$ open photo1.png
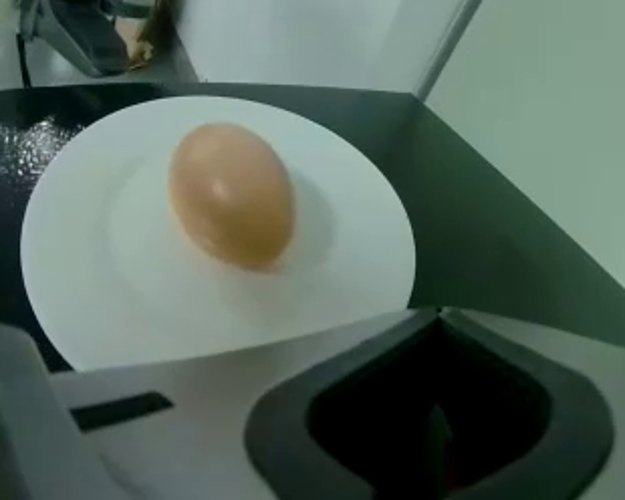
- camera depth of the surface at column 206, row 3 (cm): 108.5
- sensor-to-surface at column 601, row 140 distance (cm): 30.8
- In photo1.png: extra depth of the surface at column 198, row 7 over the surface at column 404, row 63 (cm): 68.6
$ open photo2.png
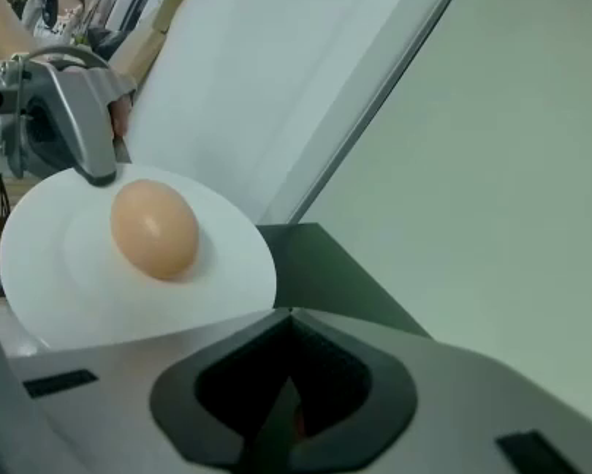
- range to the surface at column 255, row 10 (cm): 54.5
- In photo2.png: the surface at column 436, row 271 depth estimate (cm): 53.0
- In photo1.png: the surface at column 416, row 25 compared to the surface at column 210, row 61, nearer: surface at column 416, row 25
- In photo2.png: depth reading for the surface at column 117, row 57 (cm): 105.3
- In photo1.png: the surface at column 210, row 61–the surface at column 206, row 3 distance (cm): 27.3
